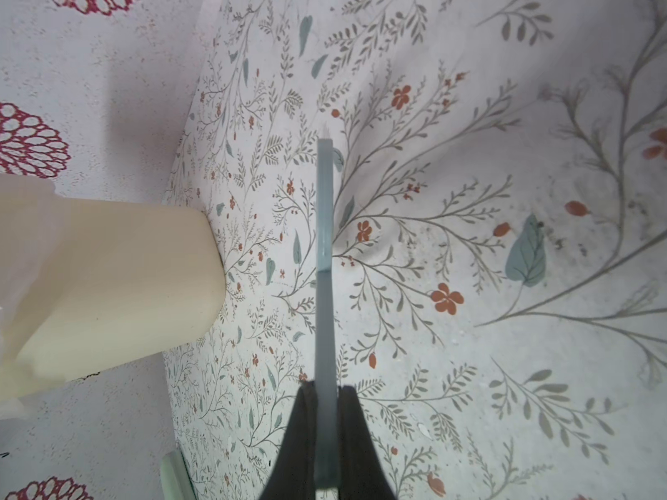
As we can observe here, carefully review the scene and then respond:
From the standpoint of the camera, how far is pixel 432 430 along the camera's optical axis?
7.34 inches

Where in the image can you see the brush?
[326,281]

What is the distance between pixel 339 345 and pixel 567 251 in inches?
6.80

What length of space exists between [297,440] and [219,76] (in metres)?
0.458

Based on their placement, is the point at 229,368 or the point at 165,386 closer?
the point at 229,368

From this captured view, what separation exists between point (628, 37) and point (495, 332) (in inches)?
5.21

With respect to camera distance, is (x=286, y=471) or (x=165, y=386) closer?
(x=286, y=471)

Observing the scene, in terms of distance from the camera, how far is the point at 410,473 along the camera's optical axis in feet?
0.660

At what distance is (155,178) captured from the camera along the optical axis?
2.244 feet

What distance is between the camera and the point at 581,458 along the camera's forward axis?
13.2 centimetres

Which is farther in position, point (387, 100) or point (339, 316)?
point (339, 316)

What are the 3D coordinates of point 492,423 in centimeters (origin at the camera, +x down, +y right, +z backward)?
(9.0, 8.8, -15.9)

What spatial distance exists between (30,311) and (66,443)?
635 mm

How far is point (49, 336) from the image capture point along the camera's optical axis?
28.5 cm

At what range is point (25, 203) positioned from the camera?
0.911 ft

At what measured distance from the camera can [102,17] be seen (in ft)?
1.268

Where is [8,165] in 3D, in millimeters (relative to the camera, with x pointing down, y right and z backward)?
(-151, -619, -516)

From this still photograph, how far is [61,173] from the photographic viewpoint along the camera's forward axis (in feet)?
1.882
